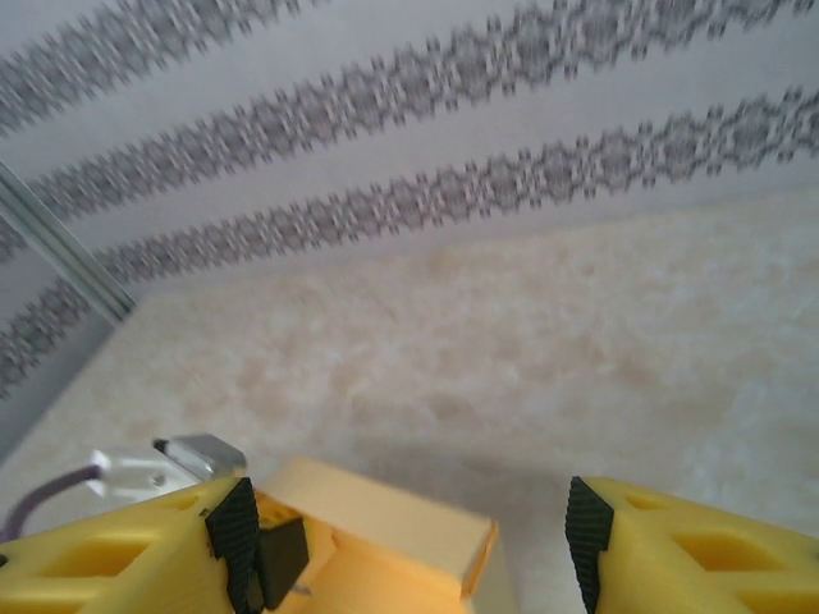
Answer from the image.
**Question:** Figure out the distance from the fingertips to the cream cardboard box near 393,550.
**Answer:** My estimate: 18.7 cm.

